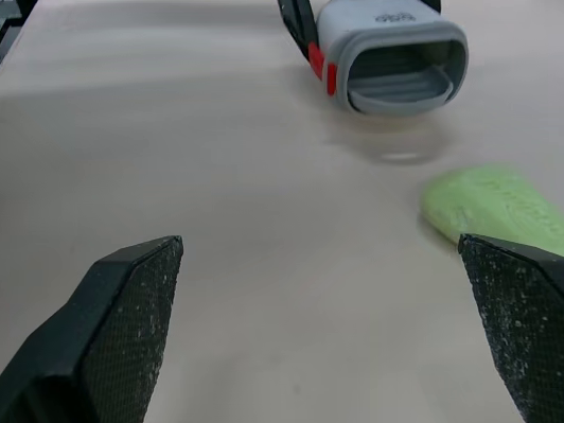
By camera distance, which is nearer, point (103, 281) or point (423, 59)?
point (103, 281)

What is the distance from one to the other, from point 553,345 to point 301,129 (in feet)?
0.62

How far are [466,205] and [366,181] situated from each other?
0.06 meters

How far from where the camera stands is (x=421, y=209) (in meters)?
0.18

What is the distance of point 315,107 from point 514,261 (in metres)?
0.19

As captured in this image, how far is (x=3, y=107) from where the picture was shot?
0.839 ft

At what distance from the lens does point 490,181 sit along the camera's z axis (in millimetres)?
168

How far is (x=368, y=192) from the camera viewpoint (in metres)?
0.20

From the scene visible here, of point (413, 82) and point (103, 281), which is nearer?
point (103, 281)

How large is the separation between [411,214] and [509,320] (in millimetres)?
113

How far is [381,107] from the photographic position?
0.698ft

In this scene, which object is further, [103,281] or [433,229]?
[433,229]

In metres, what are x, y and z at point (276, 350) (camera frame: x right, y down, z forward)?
(-0.002, 0.046, 0.135)

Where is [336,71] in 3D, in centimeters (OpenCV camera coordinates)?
(2.7, -6.9, 20.6)

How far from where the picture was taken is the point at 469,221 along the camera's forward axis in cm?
16.1

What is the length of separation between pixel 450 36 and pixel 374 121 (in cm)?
6.0

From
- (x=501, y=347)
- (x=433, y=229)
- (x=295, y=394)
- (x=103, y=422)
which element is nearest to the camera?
(x=103, y=422)

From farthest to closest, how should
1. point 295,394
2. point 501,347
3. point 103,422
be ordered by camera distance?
point 295,394 → point 501,347 → point 103,422

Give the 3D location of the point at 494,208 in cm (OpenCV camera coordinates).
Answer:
(8.2, -0.1, 15.8)

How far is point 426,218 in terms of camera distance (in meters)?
0.19

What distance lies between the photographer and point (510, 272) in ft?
0.27

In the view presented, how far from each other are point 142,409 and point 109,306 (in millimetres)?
25

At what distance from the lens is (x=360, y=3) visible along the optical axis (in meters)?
0.22
